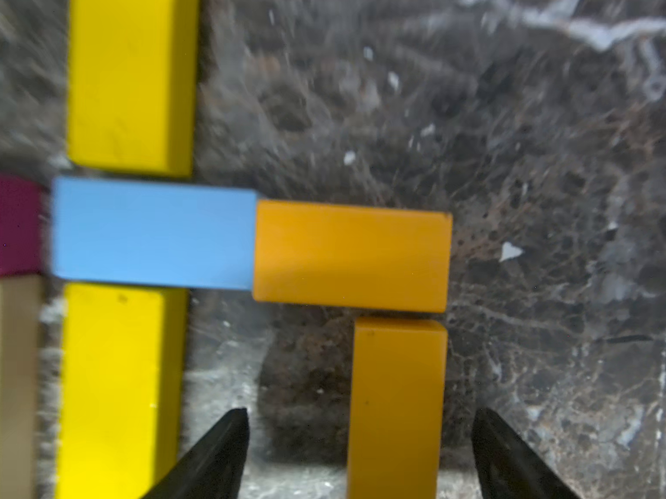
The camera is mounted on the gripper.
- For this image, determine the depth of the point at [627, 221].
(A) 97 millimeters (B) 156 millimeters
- A
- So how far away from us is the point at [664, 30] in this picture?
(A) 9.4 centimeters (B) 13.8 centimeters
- A
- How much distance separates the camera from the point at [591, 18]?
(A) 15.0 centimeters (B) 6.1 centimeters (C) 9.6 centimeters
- C
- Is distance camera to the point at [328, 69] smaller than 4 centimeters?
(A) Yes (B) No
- B
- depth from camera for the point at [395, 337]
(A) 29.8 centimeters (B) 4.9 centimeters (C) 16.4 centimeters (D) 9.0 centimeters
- D
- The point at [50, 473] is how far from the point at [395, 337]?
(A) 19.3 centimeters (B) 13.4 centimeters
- B
